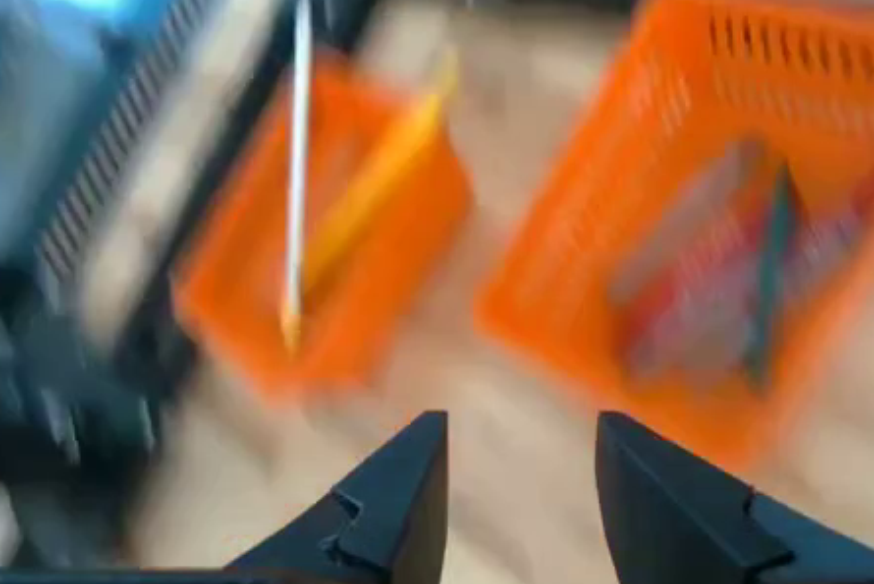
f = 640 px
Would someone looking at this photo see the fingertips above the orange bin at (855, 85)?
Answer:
no
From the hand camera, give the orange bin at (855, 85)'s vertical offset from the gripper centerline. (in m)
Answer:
up 0.056
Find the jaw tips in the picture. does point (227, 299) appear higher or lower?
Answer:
higher
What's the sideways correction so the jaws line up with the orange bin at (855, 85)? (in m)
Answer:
right 0.125
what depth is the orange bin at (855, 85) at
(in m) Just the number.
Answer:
0.223
